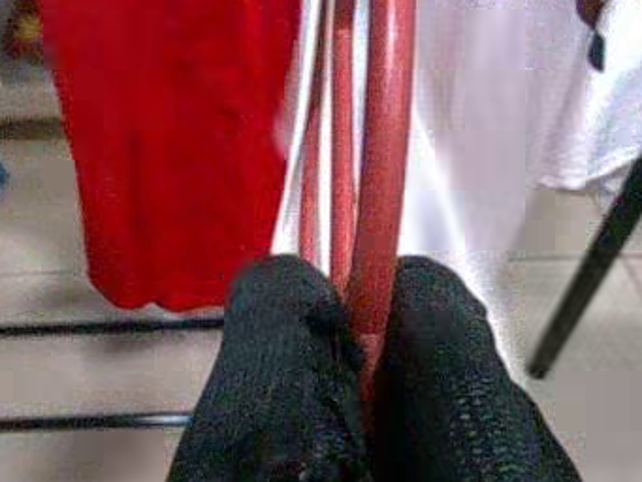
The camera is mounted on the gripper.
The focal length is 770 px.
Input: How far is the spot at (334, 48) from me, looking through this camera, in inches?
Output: 5.6 inches.
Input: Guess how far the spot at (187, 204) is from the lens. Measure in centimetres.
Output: 66.8 centimetres.
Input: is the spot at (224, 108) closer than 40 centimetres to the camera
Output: Nope.
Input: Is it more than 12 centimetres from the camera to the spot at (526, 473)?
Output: Nope.
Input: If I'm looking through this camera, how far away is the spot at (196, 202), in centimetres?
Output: 65.7 centimetres.
